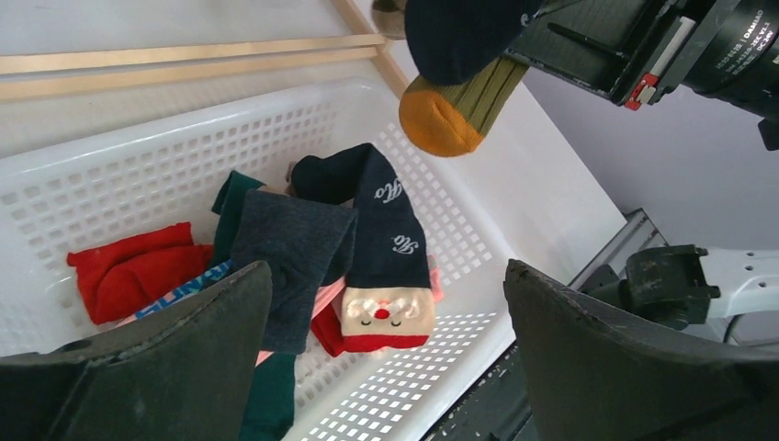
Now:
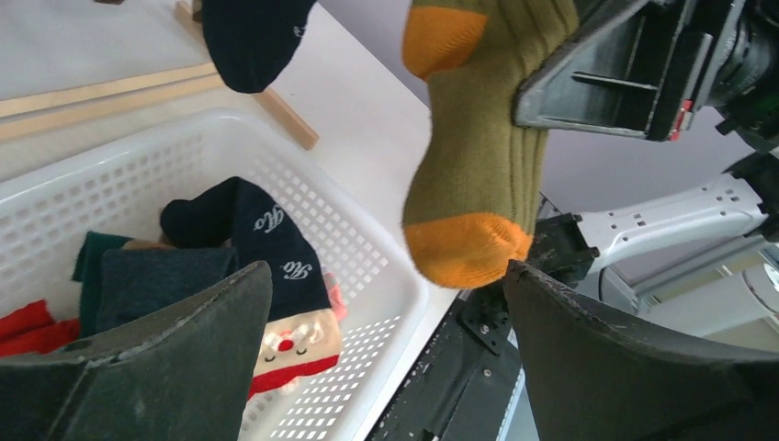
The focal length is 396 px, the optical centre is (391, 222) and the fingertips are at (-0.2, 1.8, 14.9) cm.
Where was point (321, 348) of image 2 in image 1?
[414, 325]
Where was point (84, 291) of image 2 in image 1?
[220, 223]
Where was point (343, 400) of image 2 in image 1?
[429, 379]
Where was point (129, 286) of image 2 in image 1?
[263, 225]
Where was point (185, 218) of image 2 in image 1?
[313, 174]
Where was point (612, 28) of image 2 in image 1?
out of view
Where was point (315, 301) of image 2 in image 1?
[417, 279]
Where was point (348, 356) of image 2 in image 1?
[437, 340]
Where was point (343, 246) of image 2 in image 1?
[448, 232]
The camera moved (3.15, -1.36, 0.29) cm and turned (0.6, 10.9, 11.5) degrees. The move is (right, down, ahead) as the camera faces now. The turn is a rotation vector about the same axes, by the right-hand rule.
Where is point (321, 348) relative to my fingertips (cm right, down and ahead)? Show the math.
Match in image 1: (414, 325)
Lens distortion: small
Corrected for the turn = (414, 325) rotated by (-0.6, -10.9, -11.5) degrees = (360, 331)
Shift in x = 360 − 321 = 39 px
Pixels from centre = 360 − 391 = -31 px
Depth = (focal length × move right − pixels from centre × move ahead) ÷ shift = (396 × 3.15 − (-31) × 0.29) ÷ 39 = (1247.4 − (-8.99)) ÷ 39 = 1256.39 ÷ 39 = 32.2 cm
Right of the camera ≈ -5.8 cm
Down from the camera ≈ 10.4 cm
Offset = (right, down, depth) − fingertips = (-5.8, 10.4, 32.2) − (-0.2, 1.8, 14.9) = (-5.6, 8.6, 17.3) cm
Would closing now pinch that exact spot? no
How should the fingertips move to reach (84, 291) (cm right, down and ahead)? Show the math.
Match in image 1: (220, 223)
Lens distortion: too large to triangulate
Depth by eye ≈ 28.4 cm
Right of the camera ≈ -22.4 cm
Down from the camera ≈ 5.1 cm
Offset = (right, down, depth) − fingertips = (-22.4, 5.1, 28.4) − (-0.2, 1.8, 14.9) = (-22.2, 3.3, 13.5) cm
Would closing now pinch that exact spot? no
